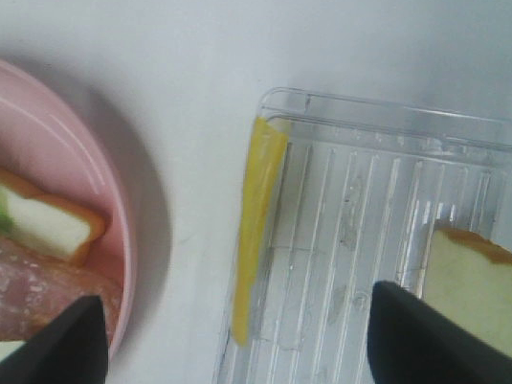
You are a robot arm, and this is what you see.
Swinging the camera right or left would put the bread slice @ x=479, y=283 closer to the centre of view. Which is it? Answer: Right
Which of the gripper's sides, right or left, faces away from the bread slice @ x=479, y=283 from the wrist camera's view? Answer: Left
